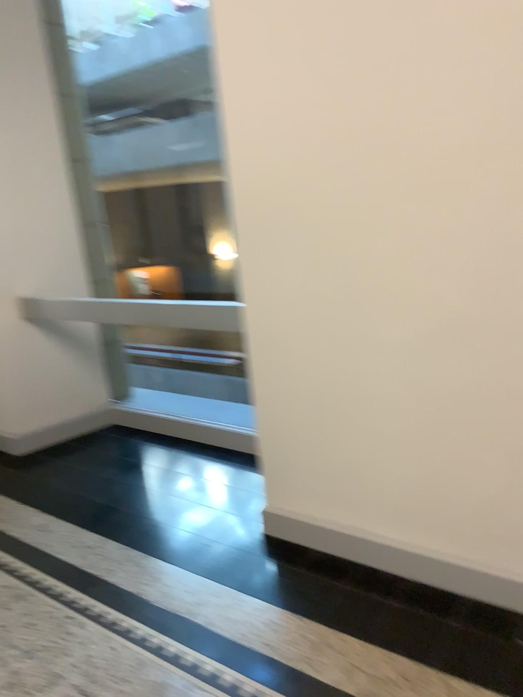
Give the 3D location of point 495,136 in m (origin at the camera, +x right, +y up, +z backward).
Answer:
(0.64, 0.58, -1.59)

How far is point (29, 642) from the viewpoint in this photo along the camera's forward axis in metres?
2.01

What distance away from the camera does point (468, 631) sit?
1845mm

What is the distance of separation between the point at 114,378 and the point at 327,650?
257 centimetres

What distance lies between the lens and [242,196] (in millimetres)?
2127

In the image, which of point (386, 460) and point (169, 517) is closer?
point (386, 460)

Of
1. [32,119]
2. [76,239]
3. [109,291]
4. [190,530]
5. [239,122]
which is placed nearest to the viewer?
[239,122]

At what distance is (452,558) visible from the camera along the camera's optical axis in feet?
6.62

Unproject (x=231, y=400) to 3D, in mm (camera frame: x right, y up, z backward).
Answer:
(-210, -364, -3912)

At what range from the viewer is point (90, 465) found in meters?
3.35

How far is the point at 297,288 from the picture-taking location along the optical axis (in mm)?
2111

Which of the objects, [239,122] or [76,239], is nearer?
[239,122]

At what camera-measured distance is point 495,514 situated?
1880 millimetres

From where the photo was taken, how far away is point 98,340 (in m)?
3.84

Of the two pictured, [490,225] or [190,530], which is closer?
[490,225]

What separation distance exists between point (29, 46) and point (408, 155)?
8.72 ft

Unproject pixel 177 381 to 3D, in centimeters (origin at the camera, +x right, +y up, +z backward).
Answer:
(-61, -25, -414)

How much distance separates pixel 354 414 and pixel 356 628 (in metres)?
0.72

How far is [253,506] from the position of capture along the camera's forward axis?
2.70 m

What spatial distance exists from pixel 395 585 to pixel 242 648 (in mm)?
590

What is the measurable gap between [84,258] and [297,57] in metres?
2.27

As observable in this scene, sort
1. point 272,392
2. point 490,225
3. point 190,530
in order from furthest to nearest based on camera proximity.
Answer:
point 190,530 > point 272,392 > point 490,225

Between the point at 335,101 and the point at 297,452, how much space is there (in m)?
1.30
